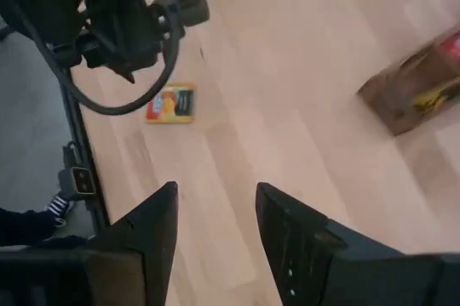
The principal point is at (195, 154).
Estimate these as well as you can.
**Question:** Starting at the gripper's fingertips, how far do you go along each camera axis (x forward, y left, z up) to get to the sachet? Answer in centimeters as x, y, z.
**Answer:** [33.7, 4.8, 9.3]

